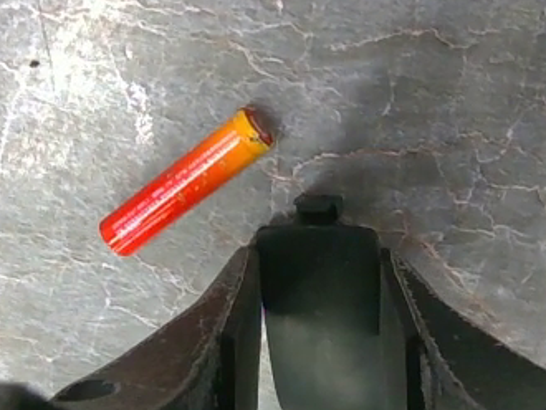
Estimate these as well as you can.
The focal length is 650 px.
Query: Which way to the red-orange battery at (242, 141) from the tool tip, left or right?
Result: Looks like left.
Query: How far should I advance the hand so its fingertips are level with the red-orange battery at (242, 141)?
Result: Roughly 11 millimeters ahead of the tips.
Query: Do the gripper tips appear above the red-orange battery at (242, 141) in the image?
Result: No.
